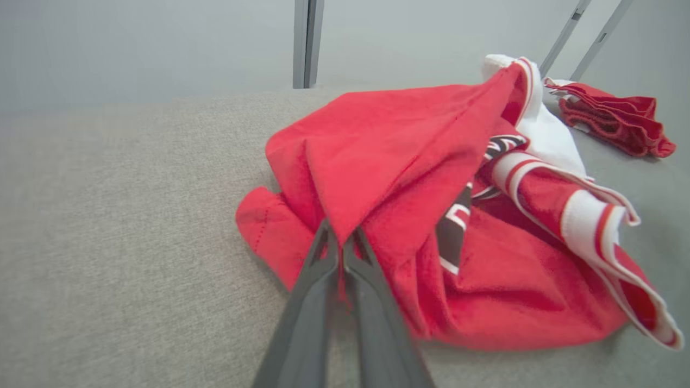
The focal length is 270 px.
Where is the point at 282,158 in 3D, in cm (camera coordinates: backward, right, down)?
(-15.1, -3.5, -2.0)

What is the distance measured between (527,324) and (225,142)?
0.235 metres

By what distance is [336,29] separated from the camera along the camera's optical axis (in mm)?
613

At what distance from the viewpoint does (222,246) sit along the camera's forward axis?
147mm

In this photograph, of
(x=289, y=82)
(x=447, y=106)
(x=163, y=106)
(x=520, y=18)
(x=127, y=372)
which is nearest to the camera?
(x=127, y=372)

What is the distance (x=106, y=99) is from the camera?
1.579 feet

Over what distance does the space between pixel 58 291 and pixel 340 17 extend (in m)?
0.664

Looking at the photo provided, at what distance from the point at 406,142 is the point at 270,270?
0.314 feet

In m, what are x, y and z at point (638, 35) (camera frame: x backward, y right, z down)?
(-0.781, 0.909, -0.495)

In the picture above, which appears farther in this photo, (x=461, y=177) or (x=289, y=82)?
(x=289, y=82)

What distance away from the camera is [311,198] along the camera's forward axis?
129mm

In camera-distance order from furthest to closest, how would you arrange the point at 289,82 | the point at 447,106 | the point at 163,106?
the point at 289,82
the point at 163,106
the point at 447,106

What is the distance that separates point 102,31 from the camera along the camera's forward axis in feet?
1.384

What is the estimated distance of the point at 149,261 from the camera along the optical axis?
0.135 metres

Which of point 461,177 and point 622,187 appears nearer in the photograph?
point 461,177

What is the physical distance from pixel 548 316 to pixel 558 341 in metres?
0.012

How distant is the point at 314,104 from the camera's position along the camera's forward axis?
308 millimetres

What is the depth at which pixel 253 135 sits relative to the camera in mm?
236

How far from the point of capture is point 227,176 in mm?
190

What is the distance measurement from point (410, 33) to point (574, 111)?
0.475 meters

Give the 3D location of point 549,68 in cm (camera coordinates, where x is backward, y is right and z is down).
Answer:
(-103.0, 79.9, -49.3)

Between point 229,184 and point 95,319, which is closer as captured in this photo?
point 95,319
